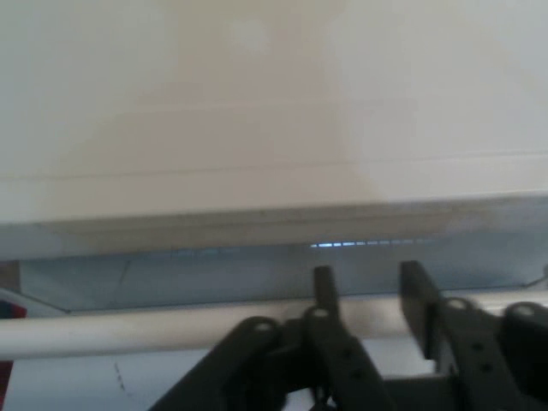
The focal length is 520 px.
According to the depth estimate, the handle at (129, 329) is 8.9 inches from the camera.
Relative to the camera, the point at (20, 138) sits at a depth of 9.4 inches.
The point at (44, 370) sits 19.5 inches from the camera.
